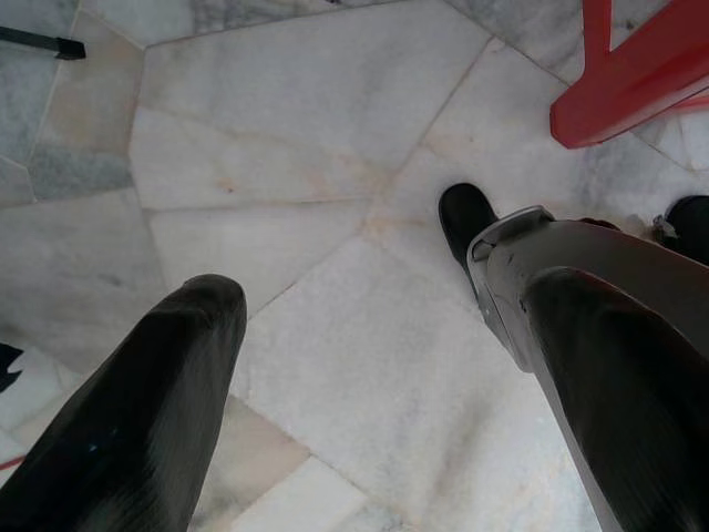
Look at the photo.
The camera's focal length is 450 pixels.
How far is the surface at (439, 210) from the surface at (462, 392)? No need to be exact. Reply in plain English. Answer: Roughly 26 cm.
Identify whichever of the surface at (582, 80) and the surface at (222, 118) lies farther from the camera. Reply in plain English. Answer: The surface at (222, 118), it's more distant.
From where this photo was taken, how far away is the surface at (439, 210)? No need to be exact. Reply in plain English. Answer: It's roughly 61 cm from the lens.
